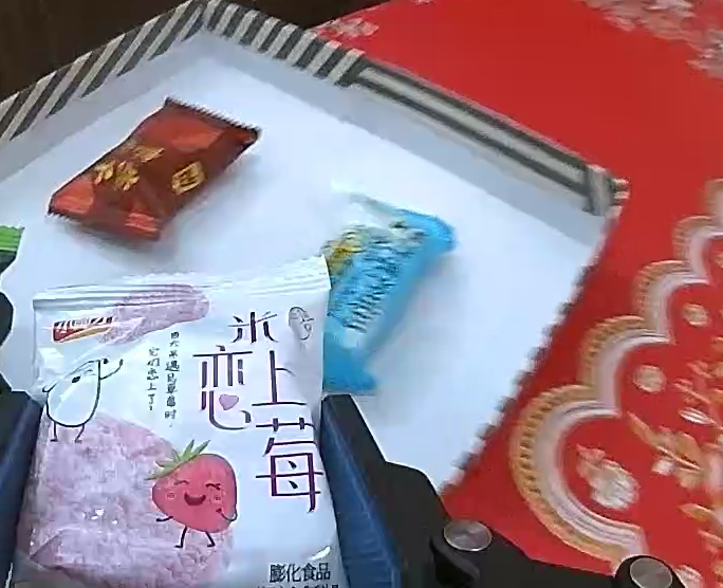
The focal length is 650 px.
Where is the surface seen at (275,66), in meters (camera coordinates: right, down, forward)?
(-0.038, -0.109, 0.298)

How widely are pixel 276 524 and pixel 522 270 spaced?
174mm

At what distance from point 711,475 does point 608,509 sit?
4.8cm

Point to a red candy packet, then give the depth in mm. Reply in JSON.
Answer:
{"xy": [151, 173], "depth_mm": 228}

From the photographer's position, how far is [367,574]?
0.09m

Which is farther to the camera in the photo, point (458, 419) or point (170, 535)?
point (458, 419)

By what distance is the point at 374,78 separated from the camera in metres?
0.27

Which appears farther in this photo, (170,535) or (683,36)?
(683,36)

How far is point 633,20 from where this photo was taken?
0.42 m

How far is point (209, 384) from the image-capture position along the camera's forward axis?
111 mm

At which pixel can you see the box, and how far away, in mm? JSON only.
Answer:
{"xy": [76, 73], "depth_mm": 256}

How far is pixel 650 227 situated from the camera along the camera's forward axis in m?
0.28

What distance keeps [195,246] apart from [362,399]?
87mm

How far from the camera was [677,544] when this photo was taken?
188 millimetres

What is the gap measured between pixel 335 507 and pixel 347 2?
0.67 m

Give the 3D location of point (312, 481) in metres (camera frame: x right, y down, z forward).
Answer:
(-0.007, 0.031, 0.104)

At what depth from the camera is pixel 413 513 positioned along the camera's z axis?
0.09 metres

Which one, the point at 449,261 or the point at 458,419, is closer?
the point at 458,419

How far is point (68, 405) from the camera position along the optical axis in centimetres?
10.6
